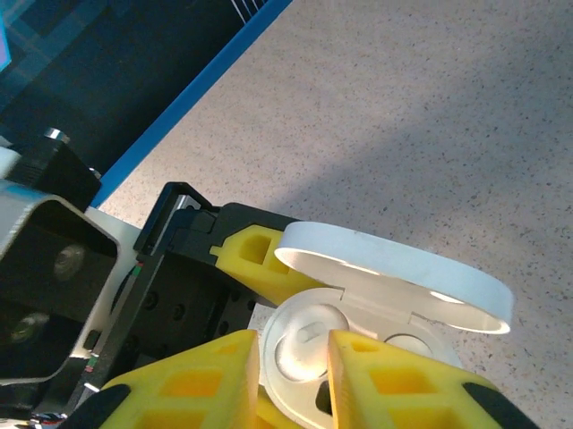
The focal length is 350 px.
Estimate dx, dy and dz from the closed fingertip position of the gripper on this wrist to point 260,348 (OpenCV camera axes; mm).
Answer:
(-10, 5, 14)

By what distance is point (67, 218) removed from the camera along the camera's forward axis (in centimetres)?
8.6

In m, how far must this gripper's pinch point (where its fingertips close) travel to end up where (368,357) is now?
0.026

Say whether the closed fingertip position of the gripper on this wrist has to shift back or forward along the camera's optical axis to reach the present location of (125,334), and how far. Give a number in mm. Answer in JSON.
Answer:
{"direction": "forward", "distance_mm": 25}

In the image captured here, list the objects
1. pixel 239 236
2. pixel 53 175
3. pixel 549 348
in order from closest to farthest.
pixel 53 175 < pixel 239 236 < pixel 549 348

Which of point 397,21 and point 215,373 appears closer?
point 215,373

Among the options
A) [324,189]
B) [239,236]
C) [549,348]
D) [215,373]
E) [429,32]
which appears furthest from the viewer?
[429,32]

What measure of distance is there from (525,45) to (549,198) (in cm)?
20.0

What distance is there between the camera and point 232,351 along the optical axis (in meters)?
0.078

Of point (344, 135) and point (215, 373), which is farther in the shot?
point (344, 135)

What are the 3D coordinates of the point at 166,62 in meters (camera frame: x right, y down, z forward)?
(-0.213, -0.274, 0.610)

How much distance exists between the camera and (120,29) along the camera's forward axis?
54.1 centimetres

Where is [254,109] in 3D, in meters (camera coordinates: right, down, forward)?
(-0.050, -0.165, 0.531)

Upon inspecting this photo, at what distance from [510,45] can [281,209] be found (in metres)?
0.328

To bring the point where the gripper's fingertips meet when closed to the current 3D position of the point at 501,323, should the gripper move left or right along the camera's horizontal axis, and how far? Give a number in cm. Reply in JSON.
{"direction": "right", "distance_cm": 4.7}

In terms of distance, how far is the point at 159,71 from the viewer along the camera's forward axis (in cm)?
61.2

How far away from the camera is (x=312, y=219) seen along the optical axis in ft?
1.325

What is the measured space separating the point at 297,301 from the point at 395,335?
0.100 ft

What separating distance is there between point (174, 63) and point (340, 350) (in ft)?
2.167

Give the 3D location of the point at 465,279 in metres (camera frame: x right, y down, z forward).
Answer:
(0.037, 0.013, 0.073)

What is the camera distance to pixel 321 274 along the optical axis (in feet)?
0.358

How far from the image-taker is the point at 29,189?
0.266 feet

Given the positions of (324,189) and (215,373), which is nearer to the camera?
(215,373)

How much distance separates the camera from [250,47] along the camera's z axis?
0.613 meters

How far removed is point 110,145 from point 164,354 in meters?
0.587

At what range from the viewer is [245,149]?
1.640ft

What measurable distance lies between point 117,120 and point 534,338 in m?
0.651
